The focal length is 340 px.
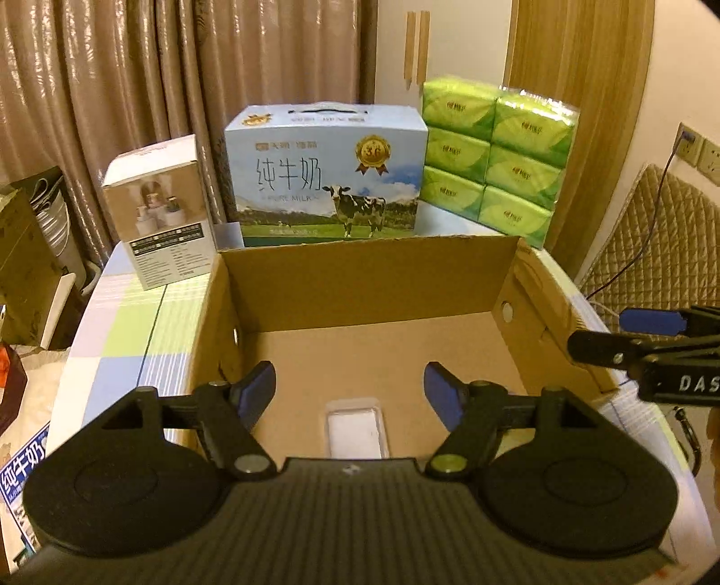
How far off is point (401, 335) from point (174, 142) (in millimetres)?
415

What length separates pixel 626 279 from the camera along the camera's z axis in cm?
67.8

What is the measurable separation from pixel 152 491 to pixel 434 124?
607mm

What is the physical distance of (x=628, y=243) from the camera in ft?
2.153

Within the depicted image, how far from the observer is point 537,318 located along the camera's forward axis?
0.325 metres

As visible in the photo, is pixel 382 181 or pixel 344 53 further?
pixel 344 53

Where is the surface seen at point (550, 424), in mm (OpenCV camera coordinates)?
(52, 36, 71)

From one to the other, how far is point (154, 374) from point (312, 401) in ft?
0.655

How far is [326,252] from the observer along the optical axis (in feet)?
1.087

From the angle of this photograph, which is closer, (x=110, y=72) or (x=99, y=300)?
(x=99, y=300)

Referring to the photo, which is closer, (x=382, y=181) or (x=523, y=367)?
(x=523, y=367)

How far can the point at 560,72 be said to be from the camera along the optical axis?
0.472 meters

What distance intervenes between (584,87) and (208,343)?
82.5 centimetres

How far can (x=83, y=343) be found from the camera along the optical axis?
1.206ft

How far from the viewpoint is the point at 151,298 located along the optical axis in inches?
17.31

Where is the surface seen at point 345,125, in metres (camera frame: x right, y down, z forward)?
(-0.008, -0.207, 0.397)

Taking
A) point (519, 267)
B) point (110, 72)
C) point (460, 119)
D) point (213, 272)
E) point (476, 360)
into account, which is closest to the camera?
point (213, 272)

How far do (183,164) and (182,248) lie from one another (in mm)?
126

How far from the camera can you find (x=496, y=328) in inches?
16.35

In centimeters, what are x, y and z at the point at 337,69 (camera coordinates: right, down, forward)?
(-5.4, -84.8, 111.8)

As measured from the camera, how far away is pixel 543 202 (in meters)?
0.487

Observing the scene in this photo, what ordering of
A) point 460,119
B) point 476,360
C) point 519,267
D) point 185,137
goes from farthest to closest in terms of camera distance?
point 460,119, point 185,137, point 476,360, point 519,267

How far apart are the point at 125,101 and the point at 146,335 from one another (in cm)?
112.9
